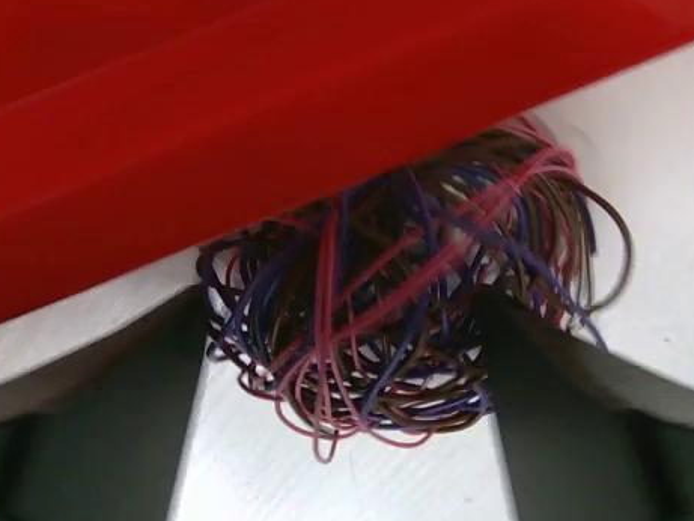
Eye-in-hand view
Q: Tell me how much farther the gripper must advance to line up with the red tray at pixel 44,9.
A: ~0.033 metres
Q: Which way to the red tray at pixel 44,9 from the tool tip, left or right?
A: left
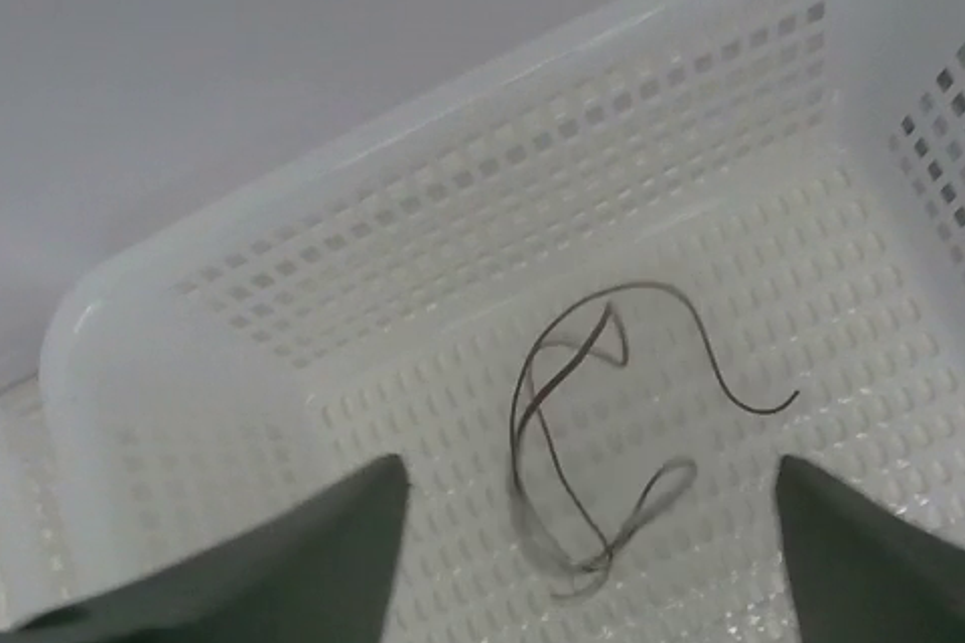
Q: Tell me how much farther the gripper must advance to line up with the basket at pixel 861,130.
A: ~0.217 metres
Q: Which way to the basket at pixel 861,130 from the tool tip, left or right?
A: right
